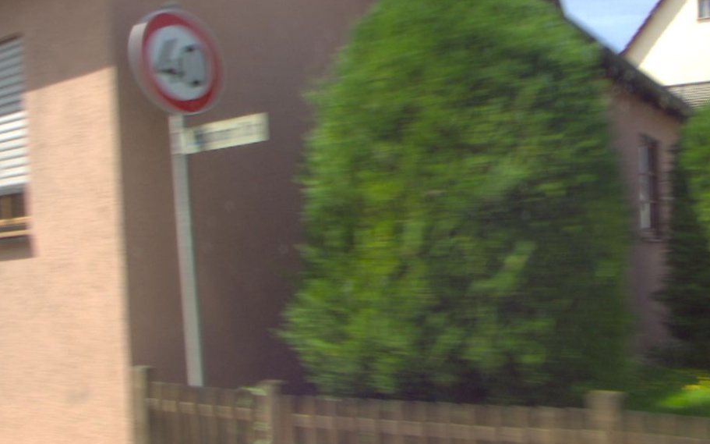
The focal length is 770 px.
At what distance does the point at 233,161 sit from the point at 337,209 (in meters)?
1.36

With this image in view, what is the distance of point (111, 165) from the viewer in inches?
196

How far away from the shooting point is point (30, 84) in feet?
18.1

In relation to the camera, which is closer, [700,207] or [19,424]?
[19,424]

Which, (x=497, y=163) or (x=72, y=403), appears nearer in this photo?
(x=497, y=163)

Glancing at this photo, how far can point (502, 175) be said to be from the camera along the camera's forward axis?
4.07 meters

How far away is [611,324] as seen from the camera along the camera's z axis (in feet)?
14.4

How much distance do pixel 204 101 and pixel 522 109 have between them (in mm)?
1957

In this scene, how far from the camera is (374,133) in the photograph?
430cm

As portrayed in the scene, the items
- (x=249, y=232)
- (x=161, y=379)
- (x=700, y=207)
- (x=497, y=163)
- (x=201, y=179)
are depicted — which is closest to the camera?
(x=497, y=163)

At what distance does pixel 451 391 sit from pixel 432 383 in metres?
0.11

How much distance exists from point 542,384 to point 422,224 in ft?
3.49

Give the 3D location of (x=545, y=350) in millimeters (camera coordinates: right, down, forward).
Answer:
(1034, 666, 4010)

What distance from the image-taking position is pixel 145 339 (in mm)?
4963

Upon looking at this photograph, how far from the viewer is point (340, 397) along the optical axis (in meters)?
5.13

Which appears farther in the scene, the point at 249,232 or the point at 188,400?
the point at 249,232

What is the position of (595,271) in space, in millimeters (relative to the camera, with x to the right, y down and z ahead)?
(1373, 264, 4225)

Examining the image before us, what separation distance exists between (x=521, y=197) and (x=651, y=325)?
628 centimetres

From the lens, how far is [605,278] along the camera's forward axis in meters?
4.20

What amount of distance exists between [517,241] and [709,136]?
469 centimetres

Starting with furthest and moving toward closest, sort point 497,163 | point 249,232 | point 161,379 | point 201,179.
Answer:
1. point 249,232
2. point 201,179
3. point 161,379
4. point 497,163

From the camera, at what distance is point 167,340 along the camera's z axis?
510cm

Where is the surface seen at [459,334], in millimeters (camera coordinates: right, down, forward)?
(571, 584, 4086)
